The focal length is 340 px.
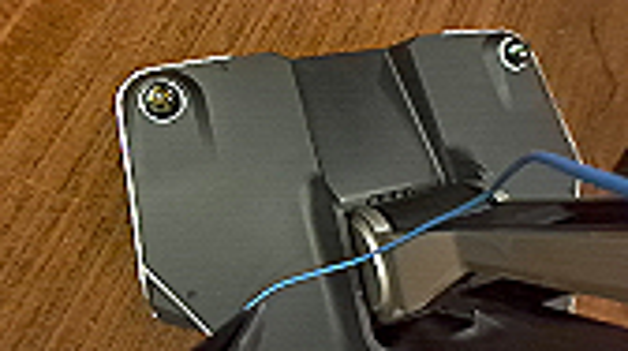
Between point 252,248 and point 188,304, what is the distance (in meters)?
0.089

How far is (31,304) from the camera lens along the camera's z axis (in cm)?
60.2

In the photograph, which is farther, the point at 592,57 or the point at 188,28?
the point at 592,57

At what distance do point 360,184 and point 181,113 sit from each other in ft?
0.823

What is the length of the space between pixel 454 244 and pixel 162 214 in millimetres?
309

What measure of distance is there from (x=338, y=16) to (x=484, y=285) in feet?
2.294

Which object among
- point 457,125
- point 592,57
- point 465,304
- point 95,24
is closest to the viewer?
point 465,304

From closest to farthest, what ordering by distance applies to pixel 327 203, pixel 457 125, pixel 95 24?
1. pixel 327 203
2. pixel 457 125
3. pixel 95 24

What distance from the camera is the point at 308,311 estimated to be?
0.379m

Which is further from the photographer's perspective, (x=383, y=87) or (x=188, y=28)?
(x=188, y=28)

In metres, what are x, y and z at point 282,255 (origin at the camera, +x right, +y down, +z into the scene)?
(-0.036, 0.093, 0.391)

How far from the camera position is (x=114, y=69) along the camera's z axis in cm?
67.9

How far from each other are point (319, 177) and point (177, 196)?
0.559ft

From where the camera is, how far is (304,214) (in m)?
0.408

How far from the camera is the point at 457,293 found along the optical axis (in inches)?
11.12

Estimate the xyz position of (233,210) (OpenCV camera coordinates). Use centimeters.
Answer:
(-9.5, 4.2, 40.1)

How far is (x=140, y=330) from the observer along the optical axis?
0.634m

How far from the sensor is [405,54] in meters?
0.532

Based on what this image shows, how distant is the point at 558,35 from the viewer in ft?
3.197

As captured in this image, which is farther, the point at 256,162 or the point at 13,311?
the point at 13,311

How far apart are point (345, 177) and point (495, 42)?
0.344 metres

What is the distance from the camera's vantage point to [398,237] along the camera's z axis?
0.332 m

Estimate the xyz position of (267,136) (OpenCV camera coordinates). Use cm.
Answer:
(-5.9, -5.0, 43.2)
